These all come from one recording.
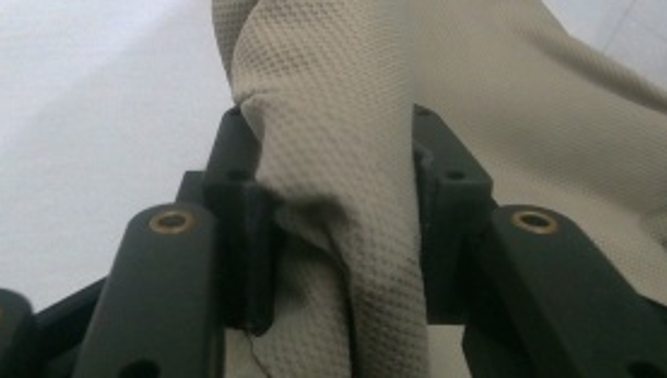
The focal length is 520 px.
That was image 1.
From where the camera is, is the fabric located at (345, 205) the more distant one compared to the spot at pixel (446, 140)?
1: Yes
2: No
2
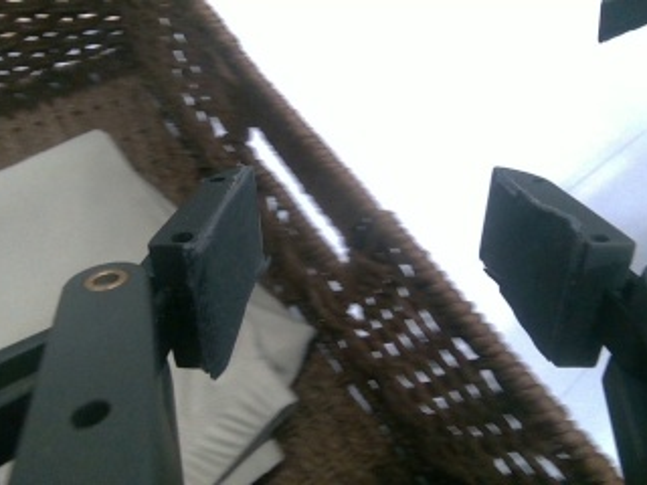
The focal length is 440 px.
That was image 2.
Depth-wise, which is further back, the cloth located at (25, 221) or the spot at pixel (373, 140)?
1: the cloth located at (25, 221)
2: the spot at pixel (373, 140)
2
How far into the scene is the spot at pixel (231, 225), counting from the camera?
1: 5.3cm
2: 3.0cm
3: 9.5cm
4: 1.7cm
3
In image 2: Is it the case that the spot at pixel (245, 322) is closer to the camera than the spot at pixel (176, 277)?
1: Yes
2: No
2
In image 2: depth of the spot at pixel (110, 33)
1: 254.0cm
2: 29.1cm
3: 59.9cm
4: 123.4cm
2
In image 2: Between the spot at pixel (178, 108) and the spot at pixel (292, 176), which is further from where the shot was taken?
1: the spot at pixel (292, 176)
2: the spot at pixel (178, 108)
2
